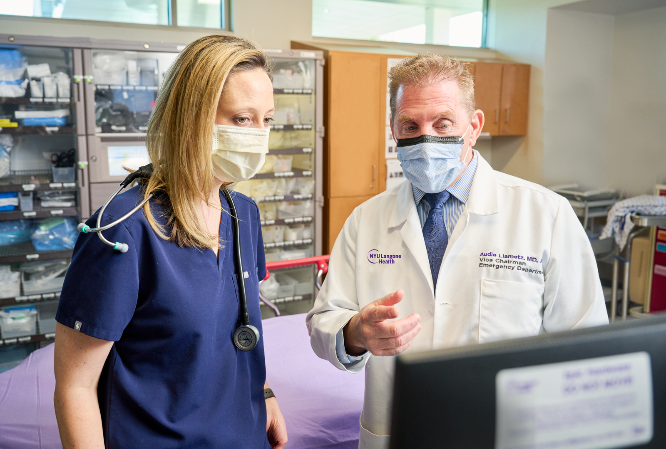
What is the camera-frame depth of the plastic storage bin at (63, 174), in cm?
366.0
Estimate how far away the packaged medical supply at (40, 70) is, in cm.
348.0
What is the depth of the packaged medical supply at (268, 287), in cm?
444.1
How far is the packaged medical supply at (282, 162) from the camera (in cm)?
438.3
